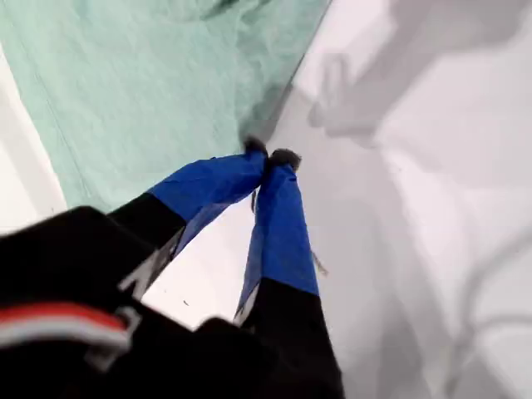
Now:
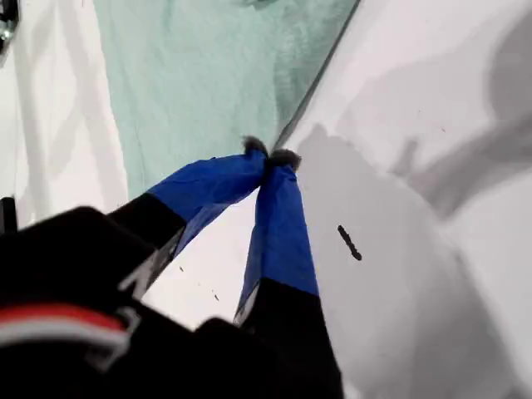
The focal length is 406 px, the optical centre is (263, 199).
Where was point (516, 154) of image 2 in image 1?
[469, 181]
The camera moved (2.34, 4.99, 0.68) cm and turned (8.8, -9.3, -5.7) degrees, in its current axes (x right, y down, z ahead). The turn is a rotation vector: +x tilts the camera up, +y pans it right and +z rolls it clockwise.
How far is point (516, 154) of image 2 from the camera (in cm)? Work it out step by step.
Match in image 1: (469, 181)
Lens distortion: small
Without the rotation = (469, 181) rotated by (-8.8, 9.3, 5.7) degrees = (560, 272)
Shift in y = 272 − 154 = 118 px
Pixels from centre = 272 − 199 = 73 px
Depth = (focal length × move down − pixels from centre × move ahead) / shift = (406 × 4.99 − 73 × 0.68) / 118 = (2025.94 − 49.64) / 118 = 1976.3 / 118 = 16.7 cm
